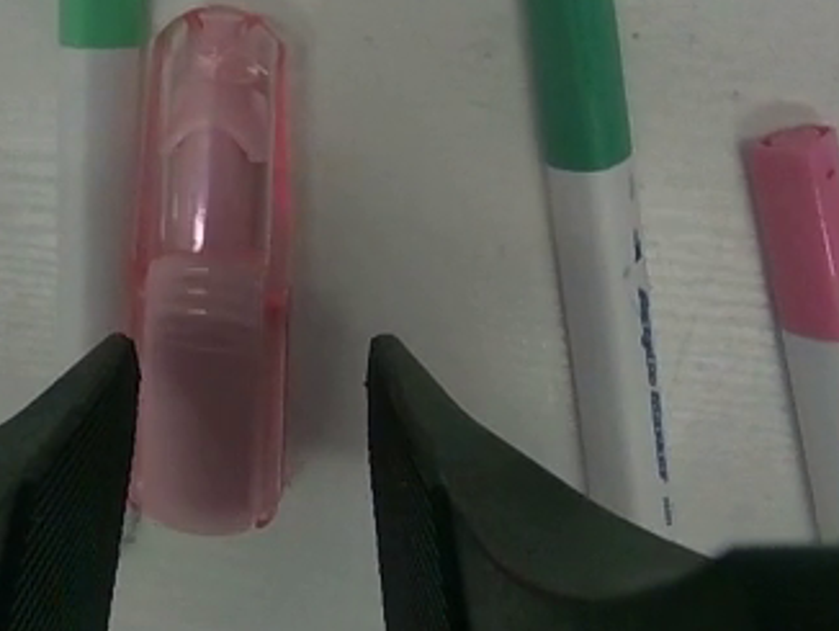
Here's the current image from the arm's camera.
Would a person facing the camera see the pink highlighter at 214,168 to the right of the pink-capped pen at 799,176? yes
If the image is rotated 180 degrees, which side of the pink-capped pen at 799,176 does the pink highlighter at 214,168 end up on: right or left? right
